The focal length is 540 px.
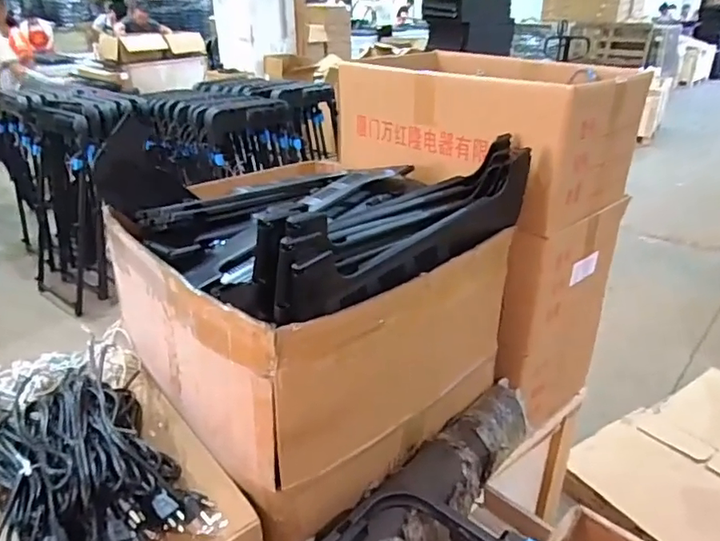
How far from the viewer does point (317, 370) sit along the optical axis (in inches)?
27.61

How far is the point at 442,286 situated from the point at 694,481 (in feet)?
5.430

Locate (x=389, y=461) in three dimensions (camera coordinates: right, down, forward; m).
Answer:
(0.050, 0.323, 0.915)

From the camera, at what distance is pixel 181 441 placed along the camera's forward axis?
87.5cm

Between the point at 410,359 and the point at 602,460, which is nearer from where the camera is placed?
the point at 410,359

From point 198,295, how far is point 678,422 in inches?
82.17

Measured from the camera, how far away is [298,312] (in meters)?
0.641

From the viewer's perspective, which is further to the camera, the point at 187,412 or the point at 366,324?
the point at 187,412

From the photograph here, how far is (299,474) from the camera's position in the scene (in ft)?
2.515

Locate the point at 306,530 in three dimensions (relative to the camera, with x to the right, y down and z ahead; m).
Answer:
(-0.080, 0.392, 0.816)

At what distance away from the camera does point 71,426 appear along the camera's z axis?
776mm

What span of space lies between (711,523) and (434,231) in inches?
67.07

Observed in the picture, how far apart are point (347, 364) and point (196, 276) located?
266 mm

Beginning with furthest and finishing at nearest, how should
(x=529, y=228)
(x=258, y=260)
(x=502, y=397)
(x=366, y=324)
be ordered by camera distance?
1. (x=502, y=397)
2. (x=529, y=228)
3. (x=366, y=324)
4. (x=258, y=260)

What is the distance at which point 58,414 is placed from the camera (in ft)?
2.622

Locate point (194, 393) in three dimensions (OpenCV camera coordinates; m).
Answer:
(-0.258, 0.192, 0.843)

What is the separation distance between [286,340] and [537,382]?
2.246 feet

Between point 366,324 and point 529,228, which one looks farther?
point 529,228

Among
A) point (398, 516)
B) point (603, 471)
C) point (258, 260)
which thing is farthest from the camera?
point (603, 471)

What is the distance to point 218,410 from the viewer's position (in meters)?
0.799

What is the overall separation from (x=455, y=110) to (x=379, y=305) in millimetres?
466

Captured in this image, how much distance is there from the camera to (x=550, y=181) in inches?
35.95

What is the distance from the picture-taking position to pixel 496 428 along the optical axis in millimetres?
995
